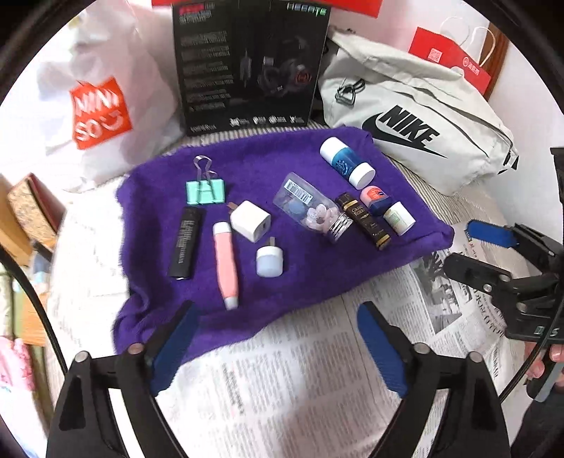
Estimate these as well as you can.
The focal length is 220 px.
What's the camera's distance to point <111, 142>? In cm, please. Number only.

18.9

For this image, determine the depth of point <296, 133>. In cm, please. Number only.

26.9

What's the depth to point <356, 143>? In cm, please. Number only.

28.7

